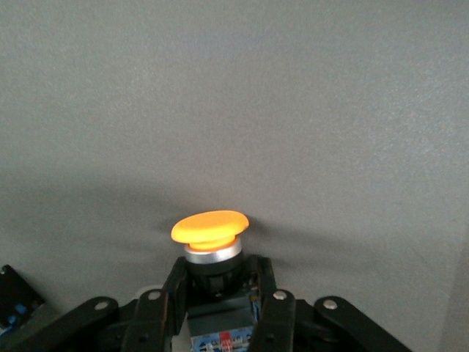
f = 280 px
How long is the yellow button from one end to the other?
40 millimeters
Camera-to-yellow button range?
141 millimeters
